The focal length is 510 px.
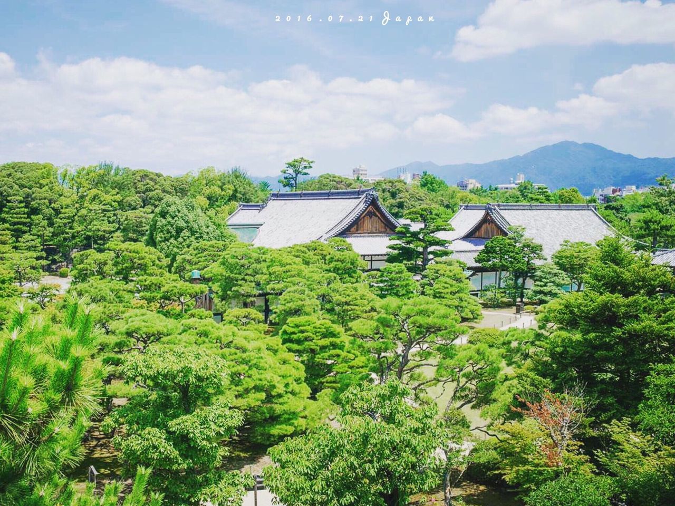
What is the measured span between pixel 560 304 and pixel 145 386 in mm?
11182

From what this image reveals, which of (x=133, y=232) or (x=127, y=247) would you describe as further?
(x=133, y=232)

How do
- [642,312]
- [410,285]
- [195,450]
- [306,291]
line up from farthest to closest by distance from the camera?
[410,285] → [306,291] → [642,312] → [195,450]

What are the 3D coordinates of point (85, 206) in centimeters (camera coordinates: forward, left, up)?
(4541, 2239, 409)

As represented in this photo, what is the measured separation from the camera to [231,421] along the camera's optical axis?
30.6 ft

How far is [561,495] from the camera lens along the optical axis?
9.22m

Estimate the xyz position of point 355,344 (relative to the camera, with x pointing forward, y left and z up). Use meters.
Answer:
(14.57, -0.50, -2.62)

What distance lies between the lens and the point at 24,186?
45.9 meters

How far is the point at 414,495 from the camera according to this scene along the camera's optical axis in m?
12.0

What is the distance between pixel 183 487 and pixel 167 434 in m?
1.04

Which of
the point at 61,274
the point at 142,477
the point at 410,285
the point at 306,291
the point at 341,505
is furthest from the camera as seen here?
the point at 61,274

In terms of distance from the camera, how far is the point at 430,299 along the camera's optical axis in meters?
14.1

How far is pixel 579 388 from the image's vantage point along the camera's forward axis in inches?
504

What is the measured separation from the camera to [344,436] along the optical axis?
7957 millimetres

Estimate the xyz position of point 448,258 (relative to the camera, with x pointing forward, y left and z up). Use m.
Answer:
(30.81, -6.68, -0.30)

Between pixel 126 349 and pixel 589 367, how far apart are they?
1227 cm

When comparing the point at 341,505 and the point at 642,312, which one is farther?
the point at 642,312

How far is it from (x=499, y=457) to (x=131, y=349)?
32.0 feet

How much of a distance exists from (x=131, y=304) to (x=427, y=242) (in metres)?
16.6

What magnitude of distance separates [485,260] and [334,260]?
12.3 m

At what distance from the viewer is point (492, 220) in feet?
121

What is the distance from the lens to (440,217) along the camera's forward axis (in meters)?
32.8
